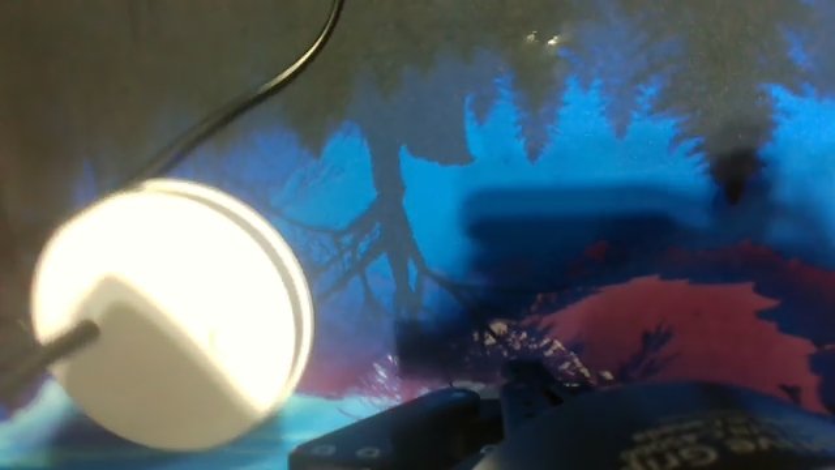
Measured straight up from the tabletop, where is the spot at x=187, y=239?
Around 1.0 inches.
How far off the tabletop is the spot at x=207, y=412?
Around 0.9 inches.
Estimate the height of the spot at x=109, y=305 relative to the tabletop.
Around 1.1 inches.
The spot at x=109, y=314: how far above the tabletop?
Around 1.1 inches.
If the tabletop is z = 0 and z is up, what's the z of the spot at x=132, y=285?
Around 1.1 inches.
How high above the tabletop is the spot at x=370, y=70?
Around 0.0 inches.
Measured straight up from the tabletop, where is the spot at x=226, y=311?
Around 1.0 inches.
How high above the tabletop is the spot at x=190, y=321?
Around 1.1 inches.
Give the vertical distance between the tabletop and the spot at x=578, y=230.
Around 0.0 inches.
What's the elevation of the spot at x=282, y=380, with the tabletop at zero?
Around 0.8 inches.
